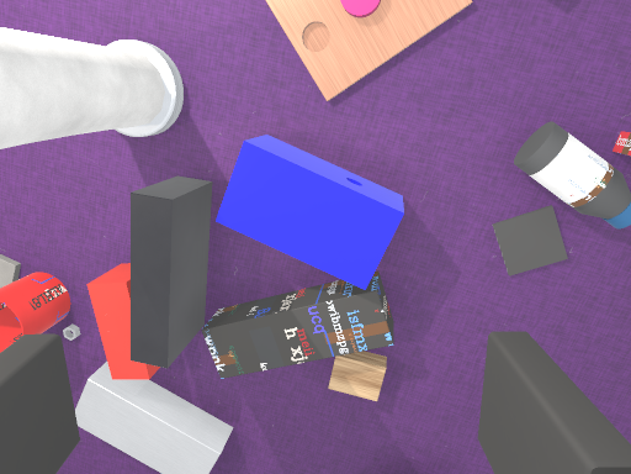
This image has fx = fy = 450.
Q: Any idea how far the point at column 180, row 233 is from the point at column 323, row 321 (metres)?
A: around 0.157m
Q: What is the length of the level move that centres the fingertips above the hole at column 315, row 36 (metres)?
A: around 0.123m
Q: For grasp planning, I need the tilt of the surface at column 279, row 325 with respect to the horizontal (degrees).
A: around 0°
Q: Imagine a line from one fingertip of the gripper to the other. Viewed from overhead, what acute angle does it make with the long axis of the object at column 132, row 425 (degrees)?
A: around 29°
